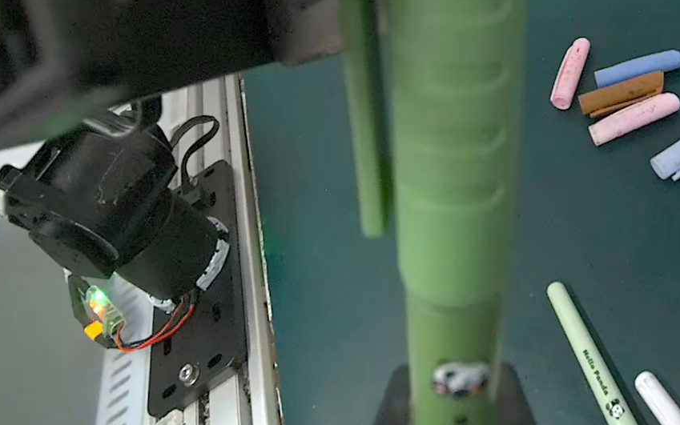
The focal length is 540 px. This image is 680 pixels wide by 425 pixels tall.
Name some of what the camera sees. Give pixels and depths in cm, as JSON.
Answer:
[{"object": "sage green pen", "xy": [452, 347], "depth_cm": 6.5}]

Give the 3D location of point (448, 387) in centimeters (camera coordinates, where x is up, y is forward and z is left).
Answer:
(-1.9, 6.8, -1.3)

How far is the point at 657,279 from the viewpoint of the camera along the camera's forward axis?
0.896 feet

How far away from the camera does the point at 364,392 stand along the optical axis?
0.345 metres

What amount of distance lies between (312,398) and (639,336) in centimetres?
19.3

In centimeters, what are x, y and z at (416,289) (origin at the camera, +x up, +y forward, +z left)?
(-0.8, 6.3, -0.9)

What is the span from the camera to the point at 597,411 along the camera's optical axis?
265 millimetres

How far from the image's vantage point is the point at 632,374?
10.32 inches

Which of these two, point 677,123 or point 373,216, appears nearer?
point 373,216

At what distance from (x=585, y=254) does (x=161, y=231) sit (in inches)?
11.07

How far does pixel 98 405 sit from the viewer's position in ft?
1.523

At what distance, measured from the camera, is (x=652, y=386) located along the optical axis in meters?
0.247

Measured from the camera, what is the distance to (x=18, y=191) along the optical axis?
0.354 metres

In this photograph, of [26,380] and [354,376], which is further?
[26,380]

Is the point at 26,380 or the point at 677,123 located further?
the point at 26,380

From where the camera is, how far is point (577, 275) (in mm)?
299

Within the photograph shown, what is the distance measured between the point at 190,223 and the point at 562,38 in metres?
0.310

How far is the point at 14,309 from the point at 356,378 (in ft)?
1.265
